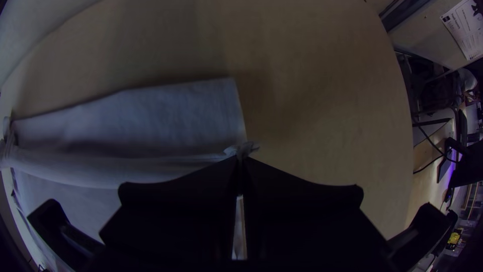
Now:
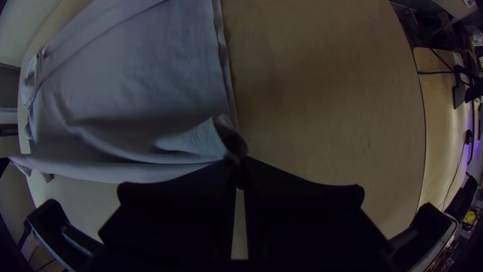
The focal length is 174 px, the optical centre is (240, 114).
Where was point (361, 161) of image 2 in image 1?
out of view
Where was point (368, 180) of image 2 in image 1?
out of view
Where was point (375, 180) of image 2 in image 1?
out of view
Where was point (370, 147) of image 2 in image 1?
out of view
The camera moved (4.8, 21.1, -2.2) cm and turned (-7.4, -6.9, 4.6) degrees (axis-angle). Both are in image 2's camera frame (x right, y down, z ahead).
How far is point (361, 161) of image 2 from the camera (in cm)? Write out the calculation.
In image 1: out of view, so can't triangulate
Depth ≈ 16.5 cm
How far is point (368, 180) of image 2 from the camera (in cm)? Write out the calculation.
In image 1: out of view, so can't triangulate
Depth ≈ 16.4 cm
